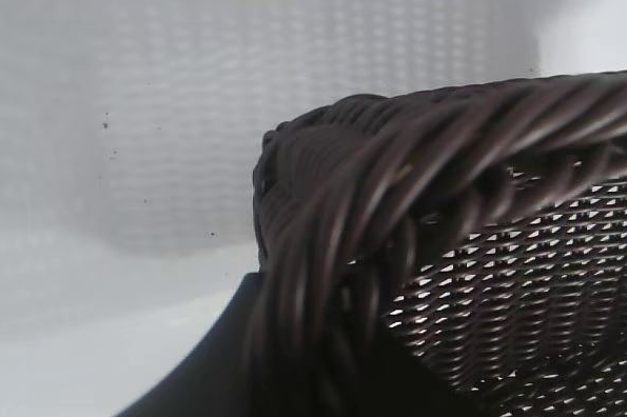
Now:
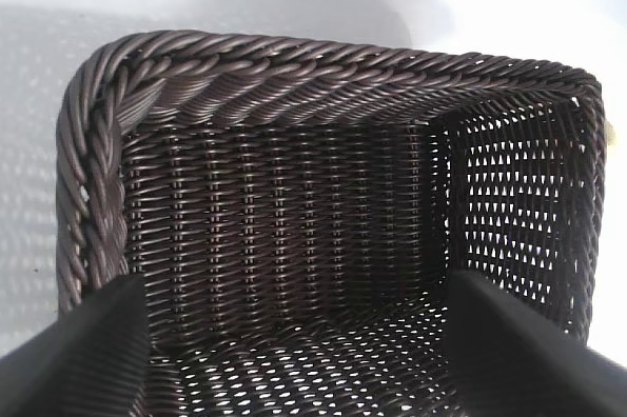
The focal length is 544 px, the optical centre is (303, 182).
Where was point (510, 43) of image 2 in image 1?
out of view
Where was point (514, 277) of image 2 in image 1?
out of view
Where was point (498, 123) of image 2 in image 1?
out of view
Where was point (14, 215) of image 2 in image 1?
[189, 174]
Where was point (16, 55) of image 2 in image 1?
[199, 0]
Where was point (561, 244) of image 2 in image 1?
out of view
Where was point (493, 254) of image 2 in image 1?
out of view
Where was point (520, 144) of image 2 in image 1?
out of view
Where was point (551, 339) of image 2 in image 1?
on the gripper
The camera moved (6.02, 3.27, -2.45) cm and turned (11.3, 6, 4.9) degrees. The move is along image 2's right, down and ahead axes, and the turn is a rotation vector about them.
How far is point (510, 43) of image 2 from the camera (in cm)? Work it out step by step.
In image 1: out of view, so can't triangulate
Depth ≈ 40.6 cm
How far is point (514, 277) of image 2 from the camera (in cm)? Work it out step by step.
In image 1: out of view, so can't triangulate
Depth ≈ 33.8 cm
